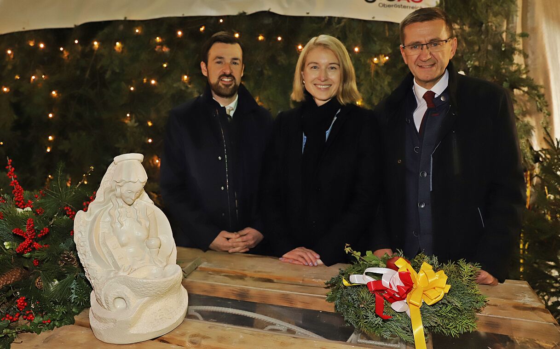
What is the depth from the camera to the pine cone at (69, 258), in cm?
211.5
